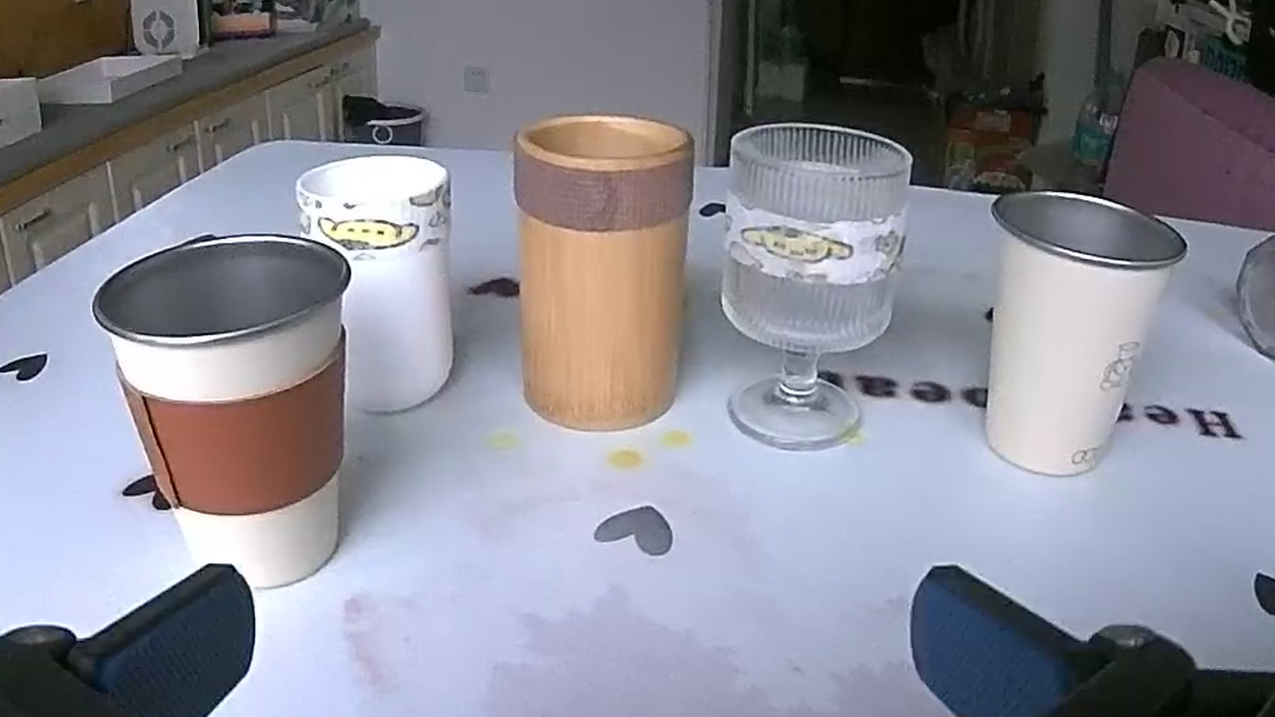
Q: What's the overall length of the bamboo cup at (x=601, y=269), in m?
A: 0.133 meters
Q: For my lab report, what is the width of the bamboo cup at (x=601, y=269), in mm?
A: 65 millimeters
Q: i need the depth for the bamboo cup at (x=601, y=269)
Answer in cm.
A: 37.8 centimeters
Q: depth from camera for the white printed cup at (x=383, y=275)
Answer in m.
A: 0.384 meters
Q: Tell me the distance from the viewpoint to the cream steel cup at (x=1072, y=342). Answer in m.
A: 0.346 meters
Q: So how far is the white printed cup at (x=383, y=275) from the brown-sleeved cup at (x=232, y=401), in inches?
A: 4.8 inches
